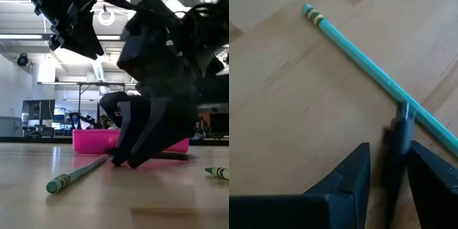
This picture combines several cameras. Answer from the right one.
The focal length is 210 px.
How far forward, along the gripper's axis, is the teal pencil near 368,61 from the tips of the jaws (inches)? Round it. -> roughly 1 in
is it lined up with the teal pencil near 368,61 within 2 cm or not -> nope
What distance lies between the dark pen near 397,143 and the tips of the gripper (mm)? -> roughly 8 mm
